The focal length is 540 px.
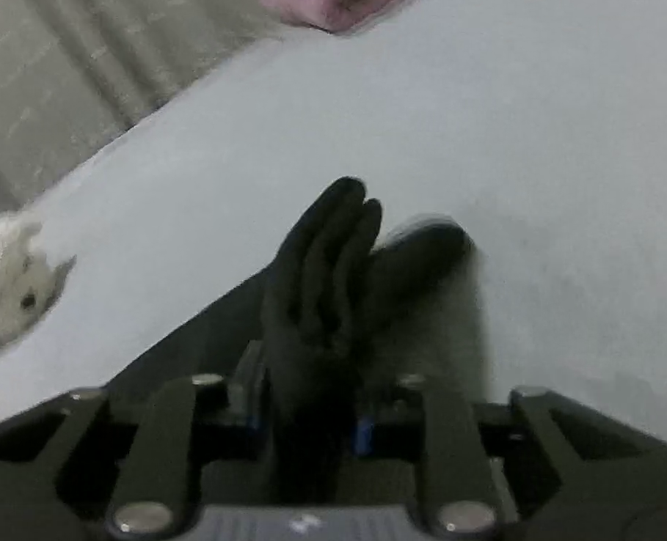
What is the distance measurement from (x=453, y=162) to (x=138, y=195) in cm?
51.9

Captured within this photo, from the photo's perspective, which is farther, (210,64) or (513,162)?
(210,64)

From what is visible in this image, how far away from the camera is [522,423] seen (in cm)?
8.2

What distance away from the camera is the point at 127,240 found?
1.870ft

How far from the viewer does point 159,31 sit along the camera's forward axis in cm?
217.6

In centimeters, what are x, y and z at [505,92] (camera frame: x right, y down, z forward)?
(11.8, -11.9, 34.4)

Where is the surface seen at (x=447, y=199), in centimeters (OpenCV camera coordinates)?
(6.2, -3.8, 28.9)

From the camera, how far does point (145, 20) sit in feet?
7.017

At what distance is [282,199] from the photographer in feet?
1.371

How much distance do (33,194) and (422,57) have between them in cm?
242.8

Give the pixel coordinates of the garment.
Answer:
(329, 266)

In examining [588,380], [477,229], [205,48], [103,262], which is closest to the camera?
[588,380]

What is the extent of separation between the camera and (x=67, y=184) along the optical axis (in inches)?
48.34

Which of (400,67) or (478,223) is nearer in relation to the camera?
(478,223)

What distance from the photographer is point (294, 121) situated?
561 millimetres

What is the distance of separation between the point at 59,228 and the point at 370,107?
0.644 metres

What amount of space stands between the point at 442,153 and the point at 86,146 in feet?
7.843

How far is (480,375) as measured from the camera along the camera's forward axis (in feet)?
0.614
